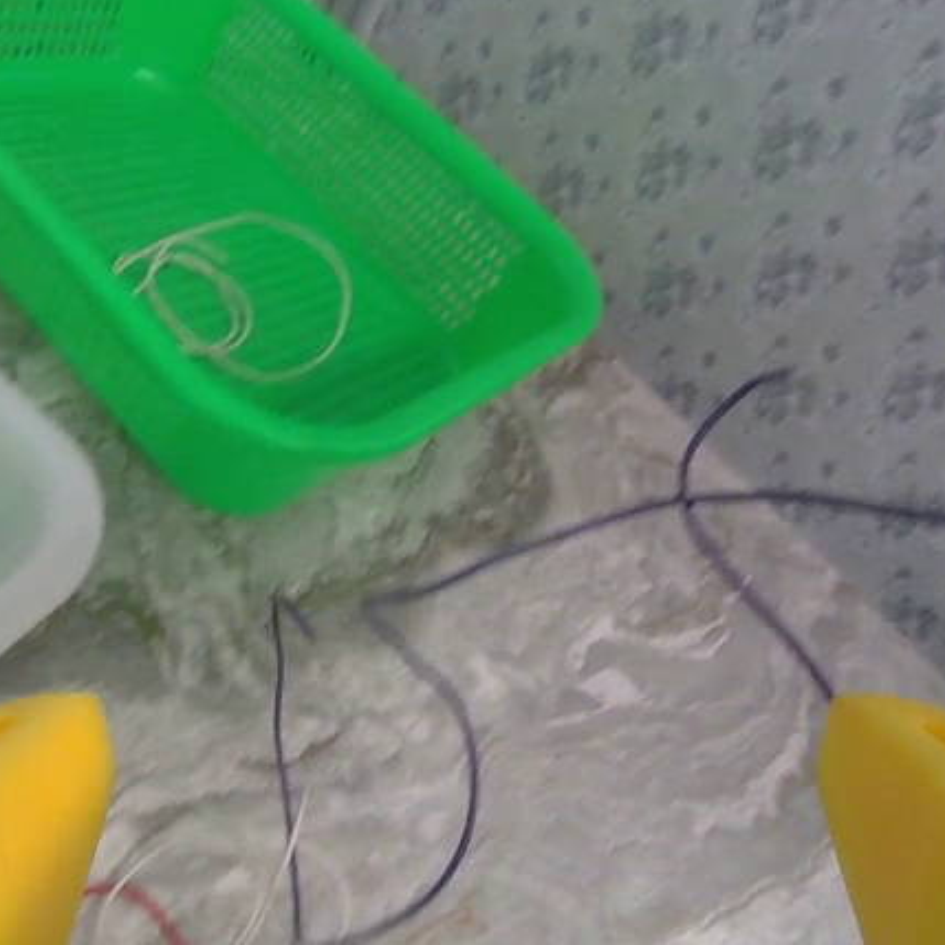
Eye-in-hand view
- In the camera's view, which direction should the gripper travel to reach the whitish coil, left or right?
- Left.
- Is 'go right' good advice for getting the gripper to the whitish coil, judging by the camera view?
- No.
